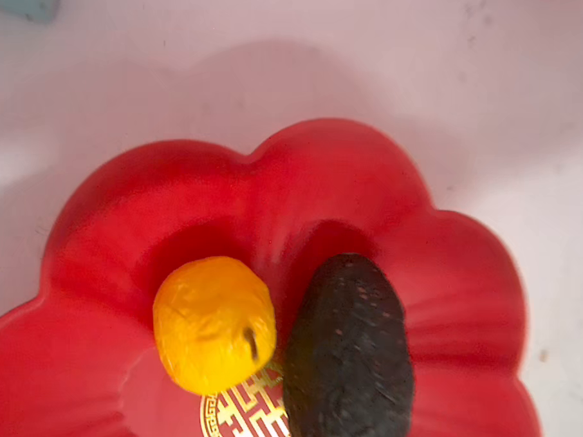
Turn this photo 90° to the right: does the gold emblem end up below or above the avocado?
above

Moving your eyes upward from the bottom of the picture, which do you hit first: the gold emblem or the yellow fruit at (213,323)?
the gold emblem

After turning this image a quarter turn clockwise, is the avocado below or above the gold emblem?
below

